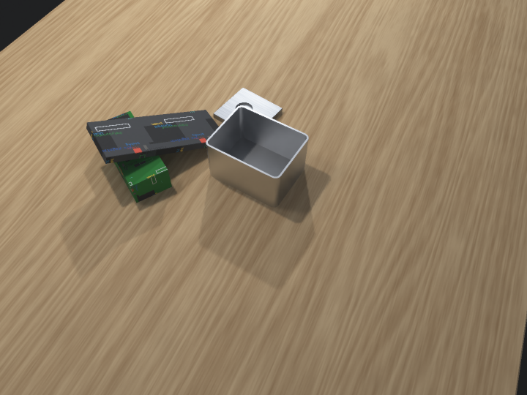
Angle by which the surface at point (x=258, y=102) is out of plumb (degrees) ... 90°
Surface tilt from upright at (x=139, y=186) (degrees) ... 1°
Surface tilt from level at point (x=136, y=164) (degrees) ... 0°
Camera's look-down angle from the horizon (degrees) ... 55°
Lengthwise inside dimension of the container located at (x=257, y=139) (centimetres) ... 10.7 cm
